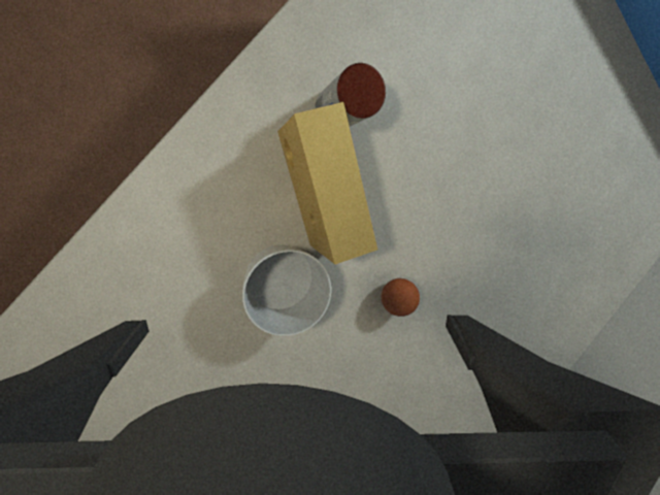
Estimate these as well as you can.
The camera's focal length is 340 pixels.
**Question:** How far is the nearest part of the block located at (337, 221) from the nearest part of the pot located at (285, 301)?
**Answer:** 1.0cm

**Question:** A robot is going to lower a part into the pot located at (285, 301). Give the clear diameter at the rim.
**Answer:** 12.2cm

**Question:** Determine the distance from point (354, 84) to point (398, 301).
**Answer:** 33.5cm

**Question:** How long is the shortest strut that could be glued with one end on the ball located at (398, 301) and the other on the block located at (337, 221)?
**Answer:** 11.0cm

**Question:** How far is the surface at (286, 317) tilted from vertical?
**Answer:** 6°

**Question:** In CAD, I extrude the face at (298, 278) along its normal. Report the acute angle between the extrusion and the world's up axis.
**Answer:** 0°

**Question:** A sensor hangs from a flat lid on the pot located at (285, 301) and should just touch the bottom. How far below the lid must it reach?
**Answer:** 8.4cm

